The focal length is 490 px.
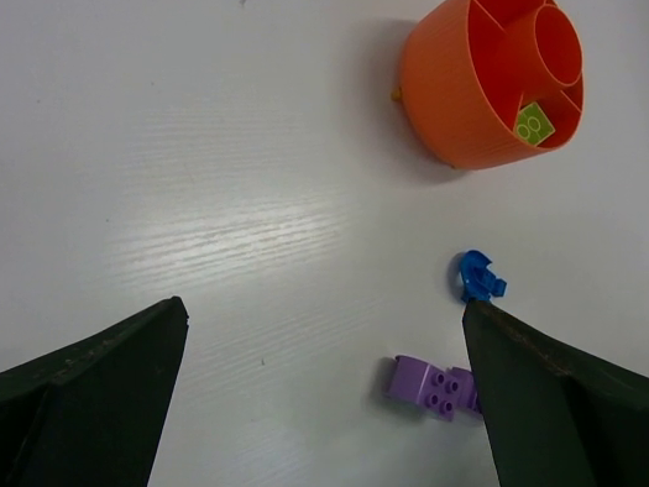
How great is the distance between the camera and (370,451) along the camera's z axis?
0.36 metres

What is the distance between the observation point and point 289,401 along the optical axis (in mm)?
336

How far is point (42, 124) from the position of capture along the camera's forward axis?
28.0 centimetres

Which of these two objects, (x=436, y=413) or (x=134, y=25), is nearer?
(x=134, y=25)

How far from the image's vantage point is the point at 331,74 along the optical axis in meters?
0.39

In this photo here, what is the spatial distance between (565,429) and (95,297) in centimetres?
26.5

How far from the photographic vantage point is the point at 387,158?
1.342ft

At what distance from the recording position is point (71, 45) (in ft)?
0.96

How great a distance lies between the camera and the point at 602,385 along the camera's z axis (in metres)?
0.08

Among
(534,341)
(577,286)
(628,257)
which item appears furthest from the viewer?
(628,257)

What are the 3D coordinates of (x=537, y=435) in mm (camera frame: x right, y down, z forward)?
(42, 38, 93)

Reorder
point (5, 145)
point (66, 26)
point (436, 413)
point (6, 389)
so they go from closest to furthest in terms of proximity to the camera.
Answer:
1. point (6, 389)
2. point (5, 145)
3. point (66, 26)
4. point (436, 413)

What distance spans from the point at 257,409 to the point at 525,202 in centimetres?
34.9

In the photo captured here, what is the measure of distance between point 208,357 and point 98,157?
0.456 feet

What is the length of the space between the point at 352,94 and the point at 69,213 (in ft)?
0.76

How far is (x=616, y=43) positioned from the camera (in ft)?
2.14

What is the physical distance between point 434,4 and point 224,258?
0.33 metres

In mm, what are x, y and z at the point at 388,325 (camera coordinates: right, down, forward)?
(52, 66, 388)

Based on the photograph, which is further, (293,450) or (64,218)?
(293,450)

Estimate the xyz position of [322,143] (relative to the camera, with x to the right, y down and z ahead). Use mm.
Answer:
(-2, -77, 377)

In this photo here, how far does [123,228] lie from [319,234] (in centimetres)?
13.7

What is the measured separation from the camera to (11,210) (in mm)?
266

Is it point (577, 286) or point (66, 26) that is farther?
point (577, 286)
